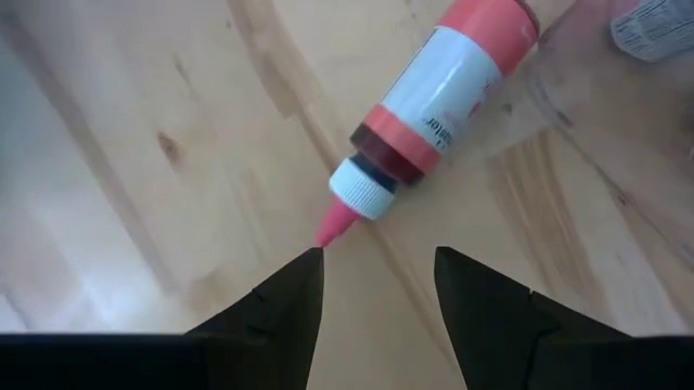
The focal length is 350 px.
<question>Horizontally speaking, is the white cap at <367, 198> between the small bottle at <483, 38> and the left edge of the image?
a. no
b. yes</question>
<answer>b</answer>
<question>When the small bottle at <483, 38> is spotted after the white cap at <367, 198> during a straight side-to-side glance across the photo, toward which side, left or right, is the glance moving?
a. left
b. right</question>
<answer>b</answer>
